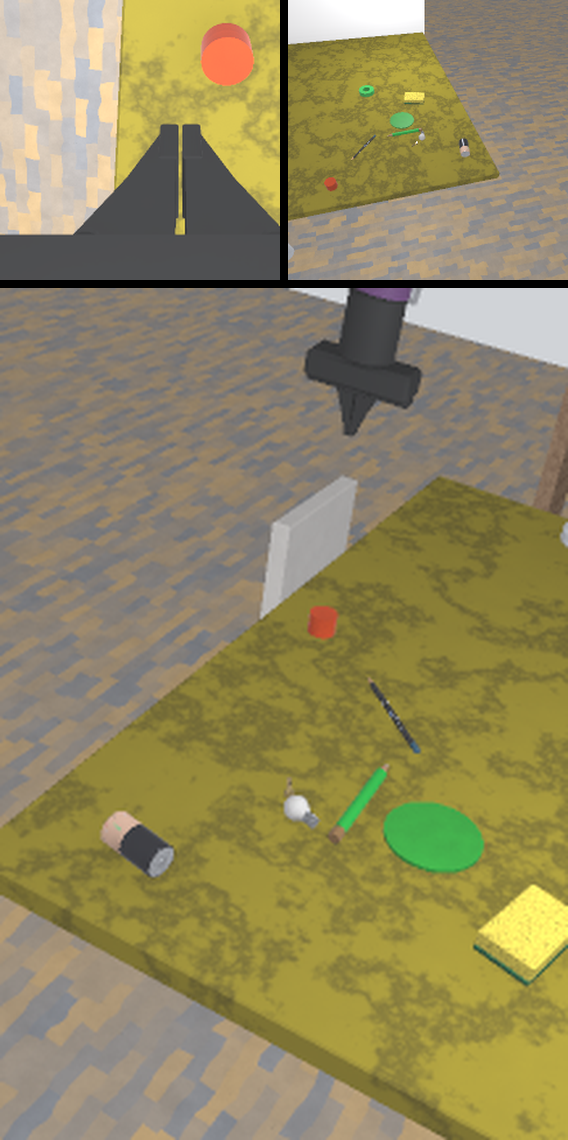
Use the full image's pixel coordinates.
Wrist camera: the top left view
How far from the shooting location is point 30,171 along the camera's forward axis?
1.521 meters

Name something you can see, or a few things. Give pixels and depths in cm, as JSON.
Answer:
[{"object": "cylinder", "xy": [226, 54], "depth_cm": 35.6}]

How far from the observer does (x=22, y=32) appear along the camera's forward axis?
1308mm

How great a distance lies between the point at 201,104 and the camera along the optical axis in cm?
40.6

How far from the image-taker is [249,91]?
397mm

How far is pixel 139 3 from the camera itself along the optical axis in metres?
0.370
